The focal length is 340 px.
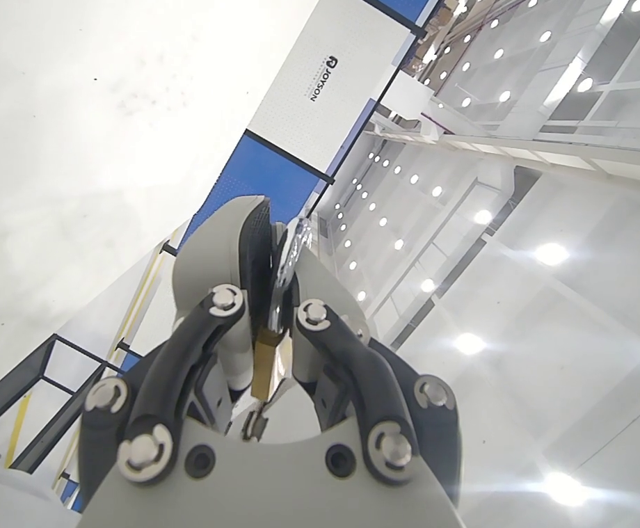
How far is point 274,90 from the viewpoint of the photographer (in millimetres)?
2862

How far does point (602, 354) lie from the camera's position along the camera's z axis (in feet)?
23.018

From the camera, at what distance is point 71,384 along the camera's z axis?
2932mm

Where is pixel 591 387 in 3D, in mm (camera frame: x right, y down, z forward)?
(5281, 2395, 6962)

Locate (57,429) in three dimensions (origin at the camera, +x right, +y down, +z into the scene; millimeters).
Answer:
(-1476, 949, 1739)

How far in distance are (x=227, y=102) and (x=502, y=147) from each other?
1044.9cm

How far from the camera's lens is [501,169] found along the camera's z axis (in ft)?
31.968

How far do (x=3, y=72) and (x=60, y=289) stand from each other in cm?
22.8

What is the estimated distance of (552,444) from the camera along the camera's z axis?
709.7cm

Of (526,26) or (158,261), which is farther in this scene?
(526,26)

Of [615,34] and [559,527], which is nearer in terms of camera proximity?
[559,527]

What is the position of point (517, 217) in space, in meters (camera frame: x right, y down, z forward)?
(5.200, -1.241, 9.191)

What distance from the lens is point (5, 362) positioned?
25.0 cm

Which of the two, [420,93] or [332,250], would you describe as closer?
[420,93]

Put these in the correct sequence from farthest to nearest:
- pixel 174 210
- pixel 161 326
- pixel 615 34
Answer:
pixel 615 34, pixel 161 326, pixel 174 210

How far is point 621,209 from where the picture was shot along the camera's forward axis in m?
7.499

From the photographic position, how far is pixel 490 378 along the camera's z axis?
8329 mm

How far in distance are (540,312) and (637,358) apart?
1.888 m

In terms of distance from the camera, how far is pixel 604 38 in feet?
26.239

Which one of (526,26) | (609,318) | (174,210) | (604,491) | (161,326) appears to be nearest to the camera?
(174,210)

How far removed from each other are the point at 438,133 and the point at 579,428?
8521 millimetres

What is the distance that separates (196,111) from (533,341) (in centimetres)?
926.1

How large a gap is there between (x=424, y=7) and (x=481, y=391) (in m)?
8.185
